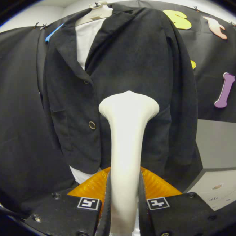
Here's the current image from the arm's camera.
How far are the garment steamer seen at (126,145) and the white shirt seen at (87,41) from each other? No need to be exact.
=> 31 centimetres
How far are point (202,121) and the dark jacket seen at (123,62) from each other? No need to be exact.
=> 40 centimetres
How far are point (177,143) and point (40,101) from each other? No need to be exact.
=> 100 centimetres
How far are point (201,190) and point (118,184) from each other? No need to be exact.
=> 33 centimetres
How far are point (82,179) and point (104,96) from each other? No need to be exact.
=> 36 centimetres
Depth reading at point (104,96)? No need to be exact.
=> 26 centimetres
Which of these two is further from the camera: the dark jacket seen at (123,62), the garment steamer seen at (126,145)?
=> The dark jacket
